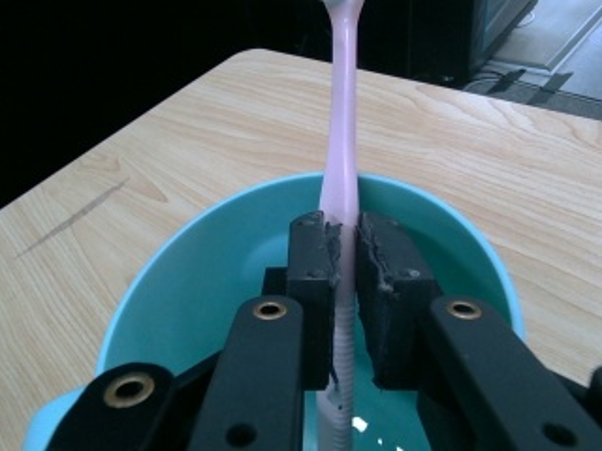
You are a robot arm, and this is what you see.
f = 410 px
Question: Let me check the distance from the cup at <185, 273> to pixel <375, 53>. Answer in m.
Answer: approx 1.318 m

Question: Relative to the camera, is pixel <241, 42> farther off than the cup at <185, 273>?
Answer: yes

Question: I wonder if pixel <12, 226> is further away from the camera than pixel <21, 416>.
Answer: yes

Question: need distance pixel <21, 416> to pixel <388, 254>
Answer in m.
Answer: Somewhere around 0.210 m.

Question: From where this photo was taken, how far away is pixel <467, 27>? Answer in m.
Answer: 1.214 m or so.

